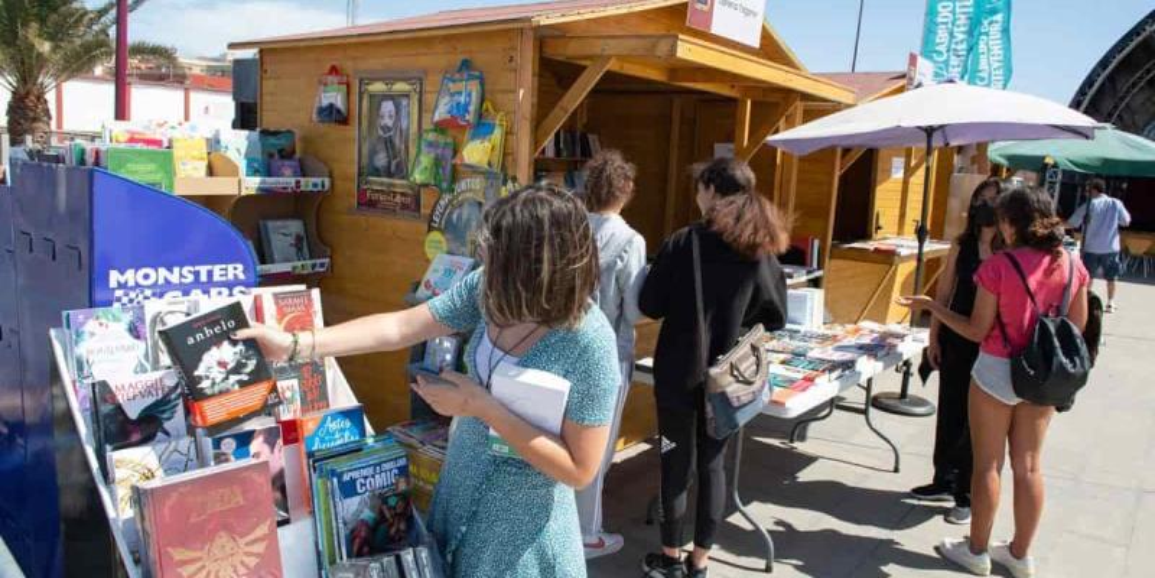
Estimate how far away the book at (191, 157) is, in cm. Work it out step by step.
Endpoints: (189, 136), (189, 178)
Physical size ≈ 19.9 cm
Size in pixels = 178 − 136 = 42 px
Focal length ≈ 820 px
Distance = focal length × physical size ÷ size in pixels = 820 × 19.9 ÷ 42 = 388.5 cm
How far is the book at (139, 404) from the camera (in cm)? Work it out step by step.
Endpoints: (93, 416), (182, 399)
Physical size ≈ 19.3 cm
Size in pixels = √((182 − 93)² + (416 − 399)²) = 91 px
Distance = focal length × physical size ÷ size in pixels = 820 × 19.3 ÷ 91 = 173.9 cm
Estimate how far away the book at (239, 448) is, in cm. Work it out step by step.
Endpoints: (277, 423), (277, 523)
Physical size ≈ 21.3 cm
Size in pixels = 523 − 423 = 100 px
Distance = focal length × physical size ÷ size in pixels = 820 × 21.3 ÷ 100 = 174.7 cm
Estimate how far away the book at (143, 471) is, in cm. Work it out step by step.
Endpoints: (137, 445), (137, 557)
Physical size ≈ 23.3 cm
Size in pixels = 557 − 445 = 112 px
Distance = focal length × physical size ÷ size in pixels = 820 × 23.3 ÷ 112 = 170.6 cm
